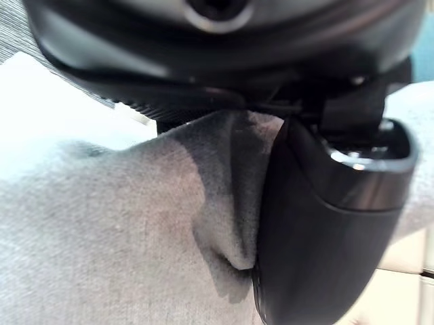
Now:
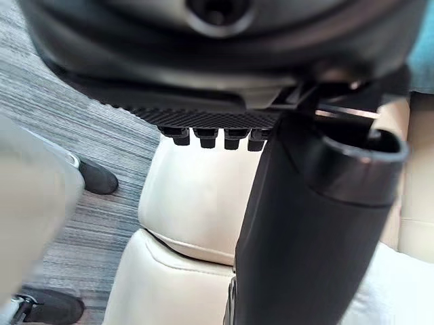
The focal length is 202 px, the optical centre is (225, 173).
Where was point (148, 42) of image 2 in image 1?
on the gripper
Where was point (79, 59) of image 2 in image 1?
on the gripper
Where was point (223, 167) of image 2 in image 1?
hidden
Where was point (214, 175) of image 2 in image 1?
hidden
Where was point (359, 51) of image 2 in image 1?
on the gripper
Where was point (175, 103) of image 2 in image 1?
on the gripper
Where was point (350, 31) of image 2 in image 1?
on the gripper
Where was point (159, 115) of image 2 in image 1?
on the gripper
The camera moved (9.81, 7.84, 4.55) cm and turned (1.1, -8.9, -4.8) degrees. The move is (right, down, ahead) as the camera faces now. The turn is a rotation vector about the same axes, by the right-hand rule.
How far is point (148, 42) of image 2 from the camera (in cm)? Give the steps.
In image 1: it moves with the camera, so can't triangulate
Depth ≈ 4.2 cm
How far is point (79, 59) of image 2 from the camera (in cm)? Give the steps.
In image 1: it moves with the camera, so can't triangulate
Depth ≈ 4.6 cm
